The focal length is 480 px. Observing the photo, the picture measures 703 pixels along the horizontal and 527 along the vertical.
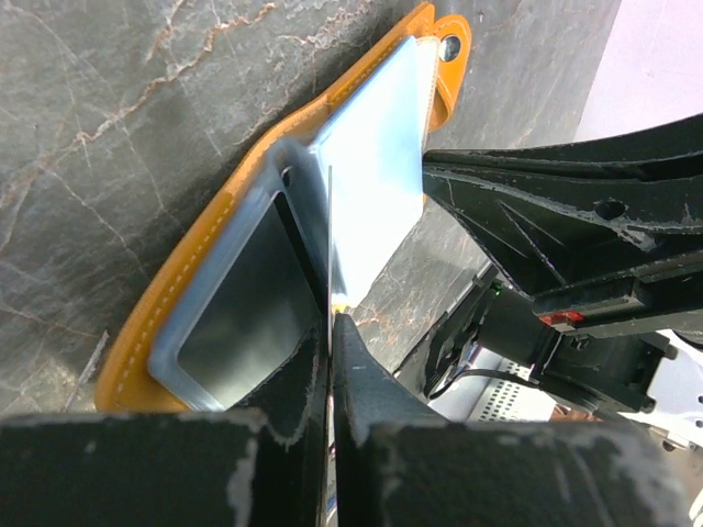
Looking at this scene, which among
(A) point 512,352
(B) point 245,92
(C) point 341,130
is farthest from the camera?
(A) point 512,352

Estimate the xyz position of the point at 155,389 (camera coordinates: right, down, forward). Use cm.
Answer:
(-4.8, 3.1, 11.4)

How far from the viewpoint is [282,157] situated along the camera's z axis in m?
0.131

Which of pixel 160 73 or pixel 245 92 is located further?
pixel 245 92

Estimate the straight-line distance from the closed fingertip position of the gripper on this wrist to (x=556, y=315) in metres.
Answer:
0.113

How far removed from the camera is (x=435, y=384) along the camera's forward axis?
0.409 m

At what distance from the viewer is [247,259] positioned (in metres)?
0.126

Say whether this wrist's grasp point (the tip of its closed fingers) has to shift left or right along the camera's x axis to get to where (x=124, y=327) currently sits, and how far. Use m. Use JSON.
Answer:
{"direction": "left", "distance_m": 0.050}

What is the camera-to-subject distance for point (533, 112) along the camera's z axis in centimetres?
36.8

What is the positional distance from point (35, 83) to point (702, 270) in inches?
7.76

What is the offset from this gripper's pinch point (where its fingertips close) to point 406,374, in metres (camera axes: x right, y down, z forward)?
(0.049, 0.066, 0.215)

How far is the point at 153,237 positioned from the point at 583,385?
14.60 inches

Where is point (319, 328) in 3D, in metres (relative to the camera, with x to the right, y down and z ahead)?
(-0.009, 0.017, 0.124)

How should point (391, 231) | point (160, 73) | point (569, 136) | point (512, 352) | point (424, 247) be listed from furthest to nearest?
point (569, 136) → point (512, 352) → point (424, 247) → point (391, 231) → point (160, 73)

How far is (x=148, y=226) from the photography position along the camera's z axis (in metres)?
0.110

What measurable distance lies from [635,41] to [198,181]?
0.598 m

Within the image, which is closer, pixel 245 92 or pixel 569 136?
pixel 245 92

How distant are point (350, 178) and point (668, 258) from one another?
0.365 feet

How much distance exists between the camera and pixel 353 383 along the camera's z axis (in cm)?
8.9

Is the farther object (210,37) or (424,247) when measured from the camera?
(424,247)

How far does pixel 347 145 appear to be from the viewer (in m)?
0.146

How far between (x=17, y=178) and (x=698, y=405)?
447 millimetres

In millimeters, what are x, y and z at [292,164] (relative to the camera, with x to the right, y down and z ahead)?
(-16, -28, 132)

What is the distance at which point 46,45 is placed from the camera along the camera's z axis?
7.8 cm

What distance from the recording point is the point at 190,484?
0.101ft

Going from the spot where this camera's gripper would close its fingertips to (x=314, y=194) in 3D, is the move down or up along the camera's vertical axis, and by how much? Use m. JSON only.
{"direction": "up", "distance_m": 0.039}

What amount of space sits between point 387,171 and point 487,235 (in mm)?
69
